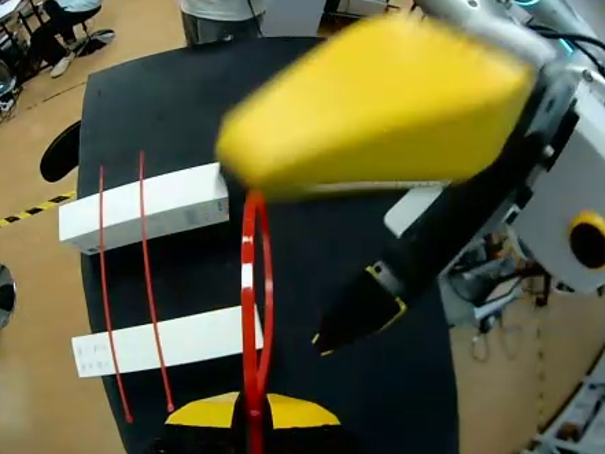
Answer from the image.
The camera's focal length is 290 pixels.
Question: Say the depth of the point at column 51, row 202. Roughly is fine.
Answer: Maybe 45 inches.

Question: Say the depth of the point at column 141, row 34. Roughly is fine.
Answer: Maybe 65 inches.

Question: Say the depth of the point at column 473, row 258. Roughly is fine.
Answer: Maybe 50 inches.

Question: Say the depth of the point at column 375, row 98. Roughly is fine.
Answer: Maybe 3 inches.

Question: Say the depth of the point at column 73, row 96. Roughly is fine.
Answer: Maybe 54 inches.

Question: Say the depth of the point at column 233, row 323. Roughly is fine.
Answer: Maybe 14 inches.

